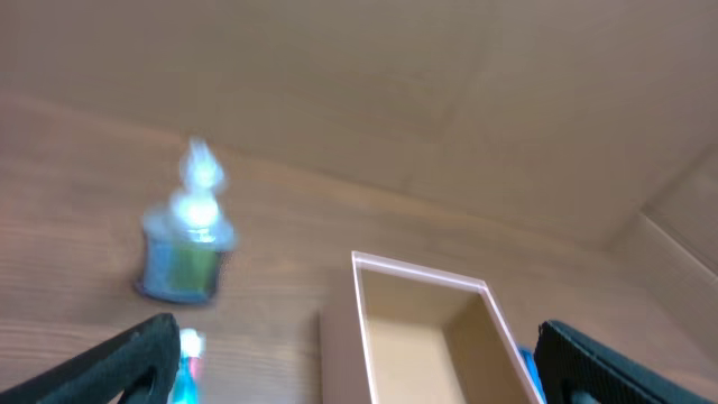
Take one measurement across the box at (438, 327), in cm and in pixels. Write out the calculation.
Actual size: about 20.9 cm
Opposite edges: (321, 327), (507, 327)
Apparent size = 507 - 321 = 186 px
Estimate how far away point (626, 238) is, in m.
0.998
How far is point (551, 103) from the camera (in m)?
0.701
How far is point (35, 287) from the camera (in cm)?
33.6
